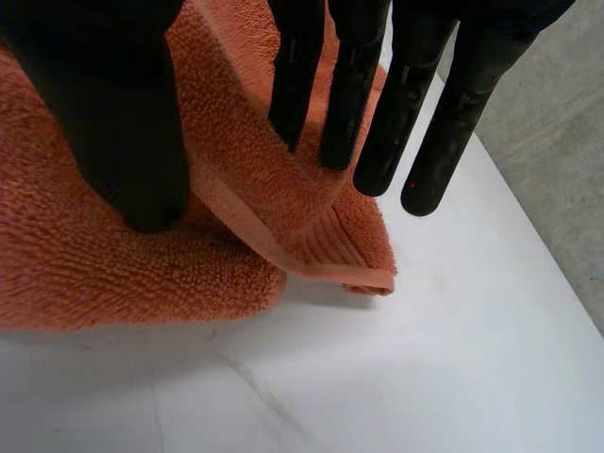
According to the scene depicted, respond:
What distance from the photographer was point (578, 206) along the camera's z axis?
1.580 ft

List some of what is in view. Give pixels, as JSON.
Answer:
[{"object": "towel", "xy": [311, 231]}]

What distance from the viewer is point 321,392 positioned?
5.78 inches

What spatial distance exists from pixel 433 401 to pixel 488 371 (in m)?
0.071

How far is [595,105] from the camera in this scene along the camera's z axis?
47.7 centimetres

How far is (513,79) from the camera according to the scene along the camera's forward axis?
1.816 feet

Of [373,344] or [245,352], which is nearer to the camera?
[245,352]

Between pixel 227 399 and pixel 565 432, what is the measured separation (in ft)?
0.862

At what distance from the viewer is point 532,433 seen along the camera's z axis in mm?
227

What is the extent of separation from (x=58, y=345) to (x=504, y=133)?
24.26 inches

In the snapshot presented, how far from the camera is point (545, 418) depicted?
0.249m

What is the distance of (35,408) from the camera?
3.60 inches

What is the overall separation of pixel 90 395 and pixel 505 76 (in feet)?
2.142

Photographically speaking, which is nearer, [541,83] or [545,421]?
[545,421]

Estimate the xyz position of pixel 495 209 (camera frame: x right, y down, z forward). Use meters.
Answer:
(0.230, -0.016, 0.432)

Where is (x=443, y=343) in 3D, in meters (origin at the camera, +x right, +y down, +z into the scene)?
(0.085, 0.071, 0.217)

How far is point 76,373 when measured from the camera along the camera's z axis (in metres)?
0.100

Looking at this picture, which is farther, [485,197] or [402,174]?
[485,197]
